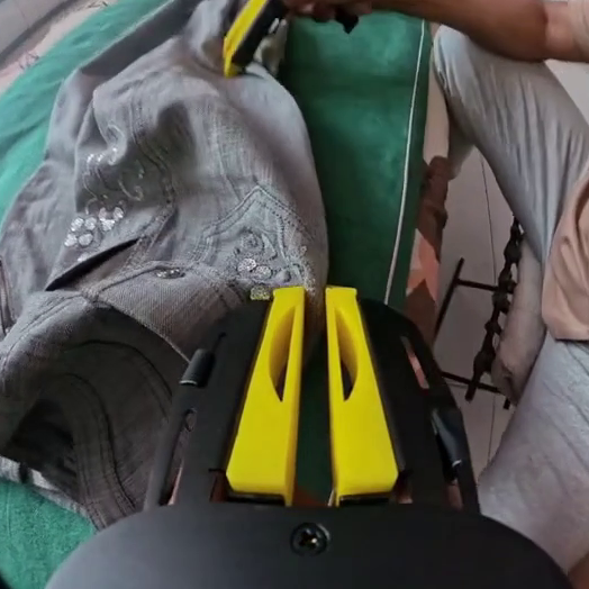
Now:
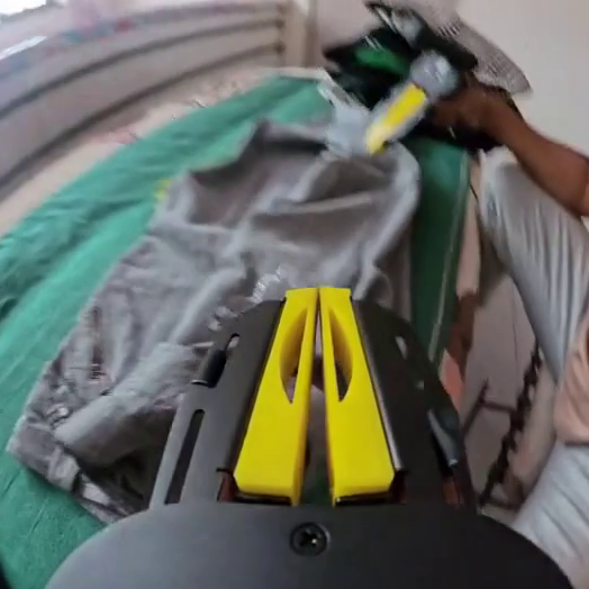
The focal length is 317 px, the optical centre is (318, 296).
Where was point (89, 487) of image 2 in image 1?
[33, 473]
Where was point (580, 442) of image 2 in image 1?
[576, 339]
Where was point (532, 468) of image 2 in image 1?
[522, 358]
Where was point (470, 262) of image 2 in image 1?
[438, 125]
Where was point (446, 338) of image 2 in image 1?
[416, 218]
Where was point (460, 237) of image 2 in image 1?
[423, 96]
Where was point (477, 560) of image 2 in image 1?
on the gripper
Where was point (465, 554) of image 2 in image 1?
on the gripper
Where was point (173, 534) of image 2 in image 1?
on the gripper
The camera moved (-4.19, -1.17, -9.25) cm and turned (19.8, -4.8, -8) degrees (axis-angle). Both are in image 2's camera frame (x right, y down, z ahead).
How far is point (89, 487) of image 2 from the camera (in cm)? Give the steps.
Same point in image 1: (33, 473)
Lens distortion: too large to triangulate
Estimated depth ≈ 26.5 cm
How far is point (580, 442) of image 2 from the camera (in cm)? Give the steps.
Same point in image 1: (576, 339)
Lens distortion: too large to triangulate
Estimated depth ≈ 35.6 cm
